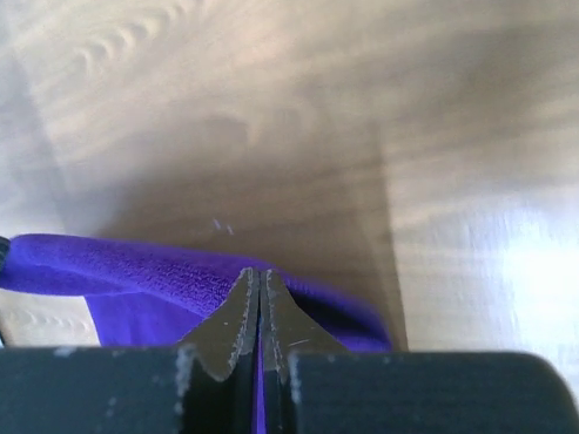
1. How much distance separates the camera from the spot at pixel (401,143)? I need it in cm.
22.5 cm
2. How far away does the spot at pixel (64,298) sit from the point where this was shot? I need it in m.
0.459 m
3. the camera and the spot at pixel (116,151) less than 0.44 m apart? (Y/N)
Y
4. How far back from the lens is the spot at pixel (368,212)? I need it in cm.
24.5 cm
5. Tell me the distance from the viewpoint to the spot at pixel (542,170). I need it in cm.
19.8 cm
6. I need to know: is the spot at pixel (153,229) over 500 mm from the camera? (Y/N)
N
